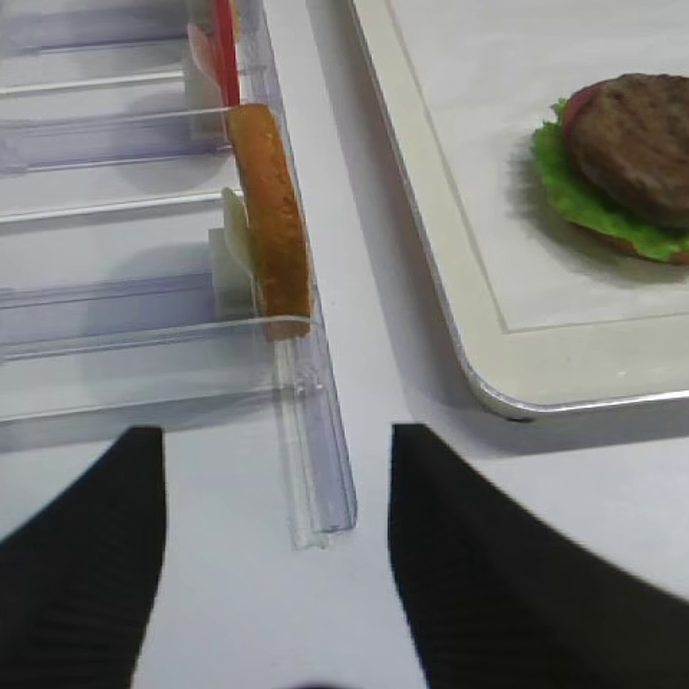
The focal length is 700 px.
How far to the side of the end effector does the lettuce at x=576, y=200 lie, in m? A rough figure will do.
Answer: 0.16 m right.
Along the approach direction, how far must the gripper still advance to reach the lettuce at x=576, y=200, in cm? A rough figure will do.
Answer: 26 cm.
